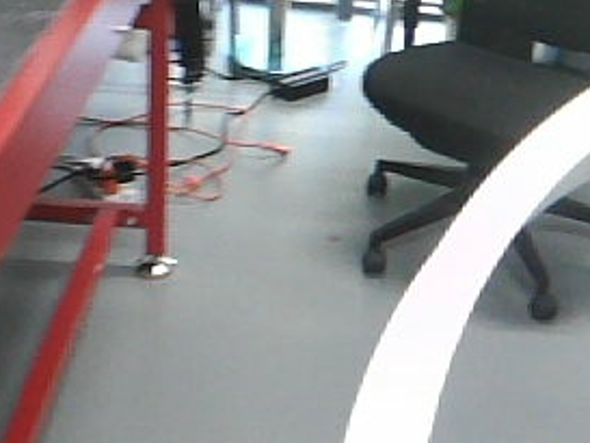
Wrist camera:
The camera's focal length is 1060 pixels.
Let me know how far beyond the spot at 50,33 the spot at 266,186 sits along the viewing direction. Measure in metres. ~1.3 m
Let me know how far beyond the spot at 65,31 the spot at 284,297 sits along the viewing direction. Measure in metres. ~0.9 m
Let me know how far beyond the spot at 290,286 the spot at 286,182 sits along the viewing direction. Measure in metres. ~0.4 m
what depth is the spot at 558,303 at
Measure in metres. ~2.1 m
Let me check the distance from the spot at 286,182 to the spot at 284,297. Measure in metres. ~0.5 m
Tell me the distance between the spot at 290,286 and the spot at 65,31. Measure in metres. ~1.1 m
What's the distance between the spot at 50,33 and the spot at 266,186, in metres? ~1.4 m
